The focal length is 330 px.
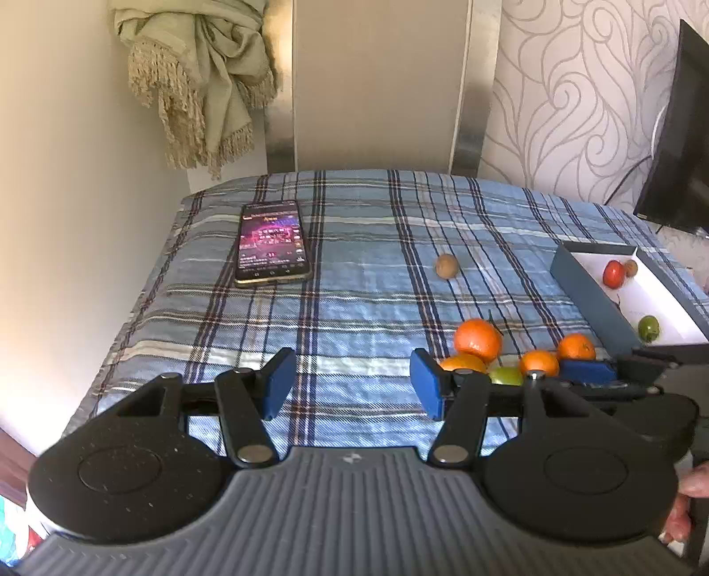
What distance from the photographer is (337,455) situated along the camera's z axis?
0.196 ft

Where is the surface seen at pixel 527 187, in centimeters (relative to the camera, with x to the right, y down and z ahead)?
(38.0, -19.9, 63.9)

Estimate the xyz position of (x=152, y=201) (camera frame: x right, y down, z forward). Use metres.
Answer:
(-0.324, -0.124, 0.453)

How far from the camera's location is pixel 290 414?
0.206 metres

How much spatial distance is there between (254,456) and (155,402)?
0.039m

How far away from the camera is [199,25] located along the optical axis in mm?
314

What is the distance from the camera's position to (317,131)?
1.753 feet

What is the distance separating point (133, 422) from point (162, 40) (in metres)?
0.412

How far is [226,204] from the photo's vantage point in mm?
435

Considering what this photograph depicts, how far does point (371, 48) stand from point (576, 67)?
426 millimetres

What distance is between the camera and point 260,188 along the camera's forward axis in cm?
45.6

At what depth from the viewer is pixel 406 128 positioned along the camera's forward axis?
52.8cm

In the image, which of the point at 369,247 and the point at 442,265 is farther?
the point at 369,247

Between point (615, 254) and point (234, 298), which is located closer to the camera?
point (234, 298)

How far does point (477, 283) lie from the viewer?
0.324 meters

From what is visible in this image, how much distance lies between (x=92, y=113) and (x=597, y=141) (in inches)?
36.10

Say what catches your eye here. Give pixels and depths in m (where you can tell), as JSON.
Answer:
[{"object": "hanging green scarf", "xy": [200, 75], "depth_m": 0.323}, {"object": "dark screen", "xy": [683, 146]}, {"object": "oranges", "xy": [479, 339], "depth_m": 0.228}, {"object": "phone", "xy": [271, 242], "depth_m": 0.352}]

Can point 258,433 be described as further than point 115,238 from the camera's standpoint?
No
